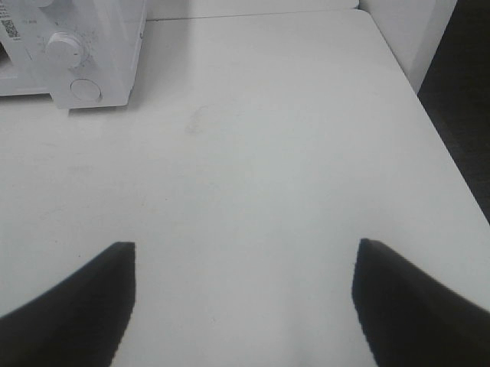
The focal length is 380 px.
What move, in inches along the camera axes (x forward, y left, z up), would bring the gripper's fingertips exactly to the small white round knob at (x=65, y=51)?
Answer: (12.0, 7.8, 6.3)
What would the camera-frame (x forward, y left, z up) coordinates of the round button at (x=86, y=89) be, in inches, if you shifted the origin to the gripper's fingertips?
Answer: (14.4, 7.9, 5.2)
